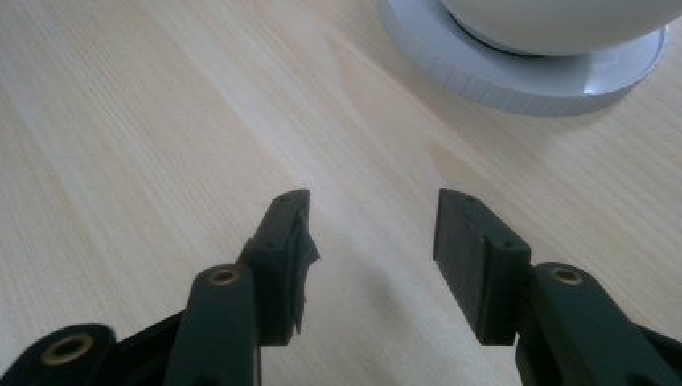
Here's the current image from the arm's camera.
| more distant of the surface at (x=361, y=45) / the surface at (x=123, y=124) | the surface at (x=361, y=45) |
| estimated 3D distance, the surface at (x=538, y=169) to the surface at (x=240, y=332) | 164 mm |
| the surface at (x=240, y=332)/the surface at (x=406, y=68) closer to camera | the surface at (x=240, y=332) |
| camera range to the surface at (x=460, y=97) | 186 mm |
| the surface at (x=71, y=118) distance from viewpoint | 165 mm |
